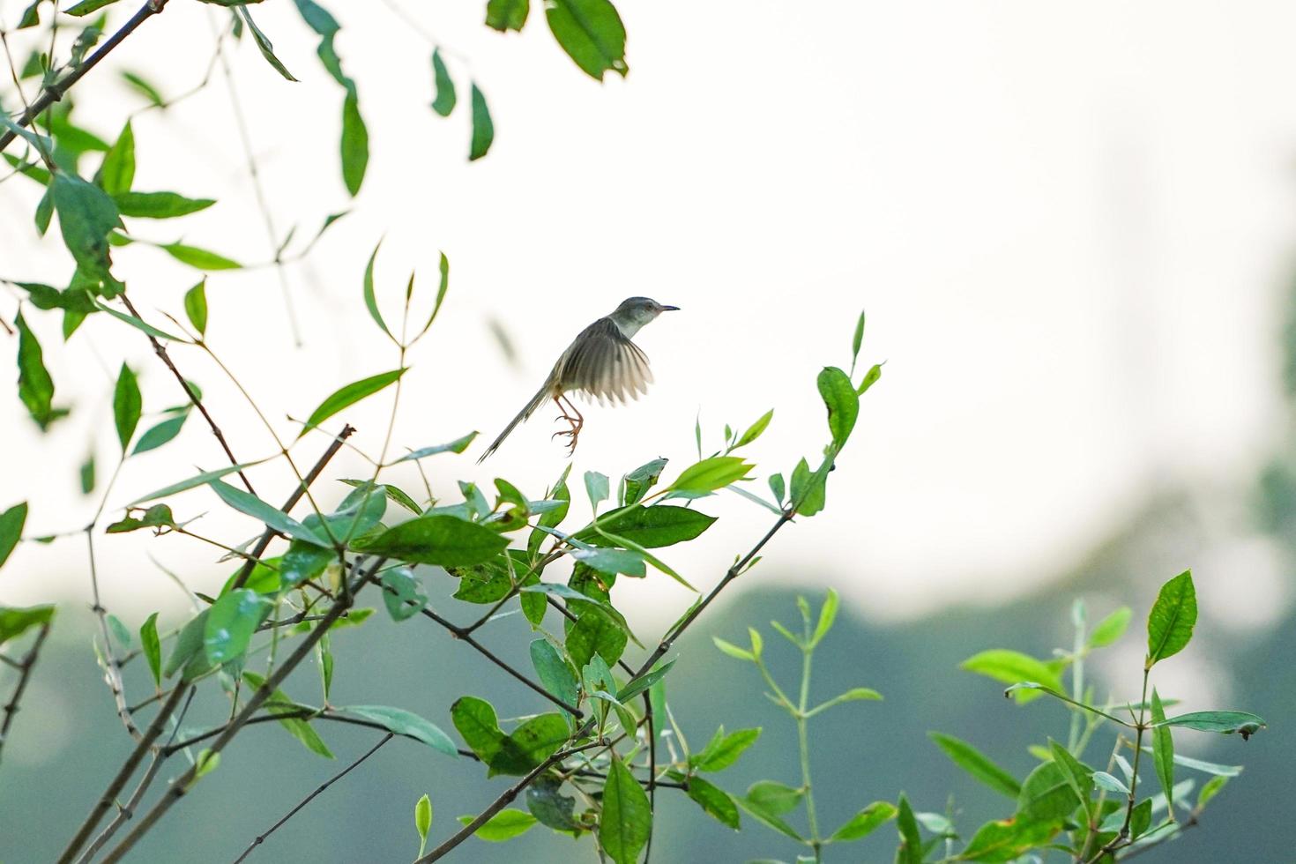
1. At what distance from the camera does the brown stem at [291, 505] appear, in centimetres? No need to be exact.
98cm.
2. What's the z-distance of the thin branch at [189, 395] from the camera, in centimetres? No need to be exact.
98cm.
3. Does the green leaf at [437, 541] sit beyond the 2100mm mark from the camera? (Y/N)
N.
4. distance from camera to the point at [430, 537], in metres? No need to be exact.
0.91m.
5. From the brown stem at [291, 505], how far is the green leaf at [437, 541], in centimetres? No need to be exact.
11cm.
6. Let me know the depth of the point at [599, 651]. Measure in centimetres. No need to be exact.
116cm.
